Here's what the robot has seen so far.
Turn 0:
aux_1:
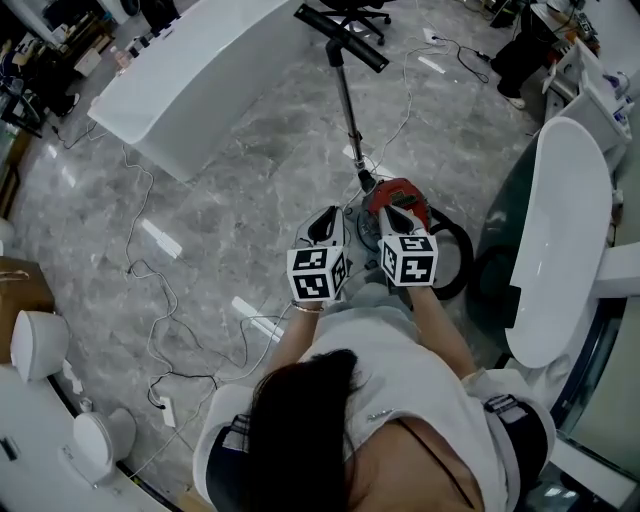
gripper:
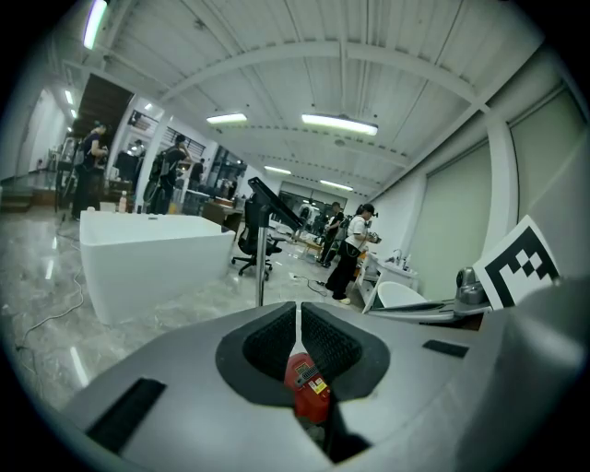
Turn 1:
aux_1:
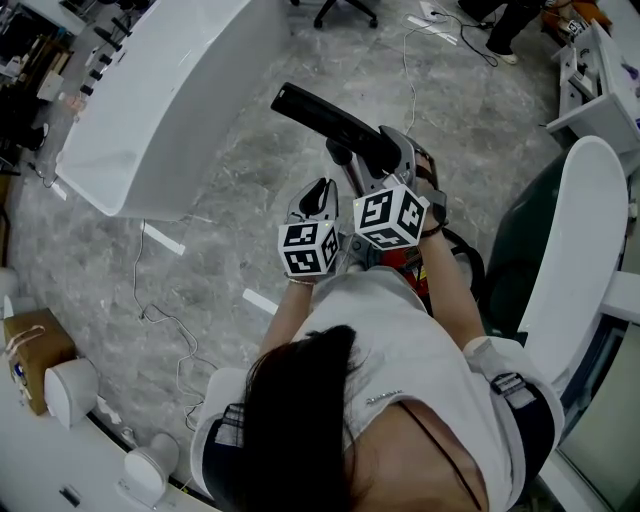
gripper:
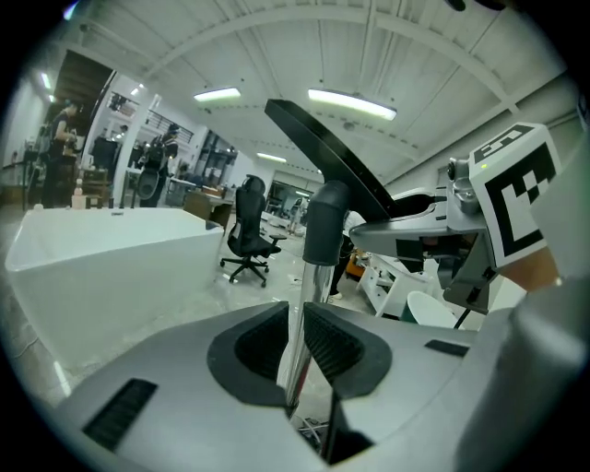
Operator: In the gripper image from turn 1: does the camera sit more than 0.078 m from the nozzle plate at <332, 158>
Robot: yes
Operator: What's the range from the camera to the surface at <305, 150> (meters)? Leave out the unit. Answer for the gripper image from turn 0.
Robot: 3.61
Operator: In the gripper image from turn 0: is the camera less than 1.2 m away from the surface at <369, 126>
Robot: no
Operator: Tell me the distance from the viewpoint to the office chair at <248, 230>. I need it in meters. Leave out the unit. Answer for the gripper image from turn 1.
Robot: 1.36
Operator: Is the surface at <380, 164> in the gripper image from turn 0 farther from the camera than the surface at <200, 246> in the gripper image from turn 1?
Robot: yes
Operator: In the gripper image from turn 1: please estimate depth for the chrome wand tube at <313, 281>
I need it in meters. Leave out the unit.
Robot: 0.14
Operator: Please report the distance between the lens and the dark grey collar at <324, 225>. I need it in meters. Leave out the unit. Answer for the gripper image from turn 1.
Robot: 0.13
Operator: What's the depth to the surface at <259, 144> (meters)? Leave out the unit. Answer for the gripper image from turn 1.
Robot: 4.18
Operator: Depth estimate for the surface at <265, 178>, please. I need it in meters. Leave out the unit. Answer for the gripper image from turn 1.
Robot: 4.60
